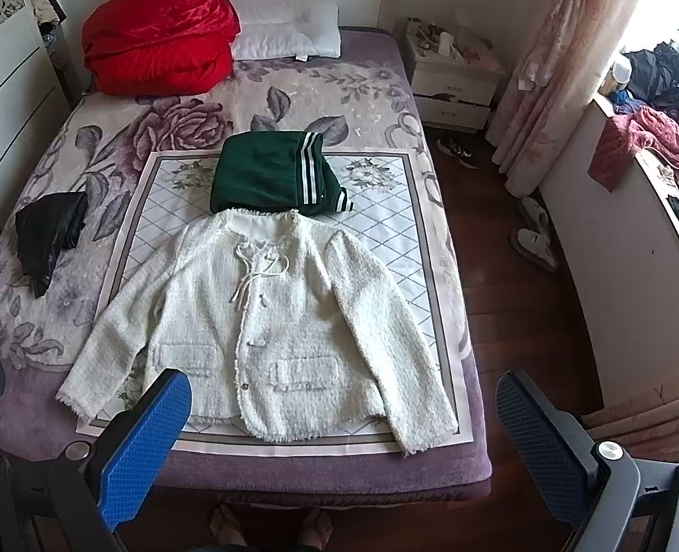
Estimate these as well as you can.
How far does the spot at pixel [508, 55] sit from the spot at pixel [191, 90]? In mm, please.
Straight line: 1579 mm.
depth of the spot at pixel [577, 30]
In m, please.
About 0.820 m.
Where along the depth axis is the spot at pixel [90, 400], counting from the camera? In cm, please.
Looks like 55.6 cm.
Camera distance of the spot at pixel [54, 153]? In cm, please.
Looks like 90.1 cm.
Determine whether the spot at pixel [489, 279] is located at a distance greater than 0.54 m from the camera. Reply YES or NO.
YES
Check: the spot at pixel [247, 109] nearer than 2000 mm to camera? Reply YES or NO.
YES
